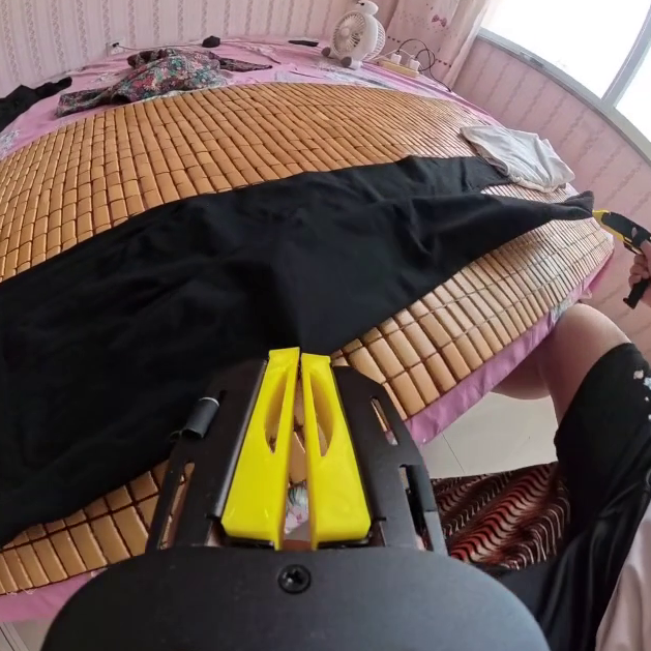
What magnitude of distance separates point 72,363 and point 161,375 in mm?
97

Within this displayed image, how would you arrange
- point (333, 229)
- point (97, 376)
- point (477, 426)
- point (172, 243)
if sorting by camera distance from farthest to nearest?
1. point (477, 426)
2. point (333, 229)
3. point (172, 243)
4. point (97, 376)

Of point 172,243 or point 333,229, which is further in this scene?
point 333,229

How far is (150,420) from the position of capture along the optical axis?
203 millimetres

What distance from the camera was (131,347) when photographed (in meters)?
0.226

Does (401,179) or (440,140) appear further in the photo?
(440,140)

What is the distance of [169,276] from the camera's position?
26.8 centimetres

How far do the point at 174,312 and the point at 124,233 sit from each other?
0.470 ft

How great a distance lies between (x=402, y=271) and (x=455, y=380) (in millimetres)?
143

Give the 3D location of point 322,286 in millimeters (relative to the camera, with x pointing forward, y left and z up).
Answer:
(306, 3, 42)

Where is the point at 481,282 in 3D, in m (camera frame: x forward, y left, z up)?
(0.392, -0.228, 0.066)

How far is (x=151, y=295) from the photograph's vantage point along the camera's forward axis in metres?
0.254

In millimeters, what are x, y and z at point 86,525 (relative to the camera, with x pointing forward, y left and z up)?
(153, 200, -164)

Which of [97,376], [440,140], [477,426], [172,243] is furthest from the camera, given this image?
[477,426]

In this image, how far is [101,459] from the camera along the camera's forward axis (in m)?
0.177

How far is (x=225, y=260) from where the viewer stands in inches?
11.50

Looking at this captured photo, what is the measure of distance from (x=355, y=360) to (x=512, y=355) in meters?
0.264

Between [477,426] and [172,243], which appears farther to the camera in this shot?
[477,426]

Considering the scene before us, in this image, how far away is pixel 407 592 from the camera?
40 millimetres

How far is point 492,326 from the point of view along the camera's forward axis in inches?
13.82

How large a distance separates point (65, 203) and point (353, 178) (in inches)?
17.92

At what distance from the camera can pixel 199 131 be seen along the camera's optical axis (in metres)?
0.460

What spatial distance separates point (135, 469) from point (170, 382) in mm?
80
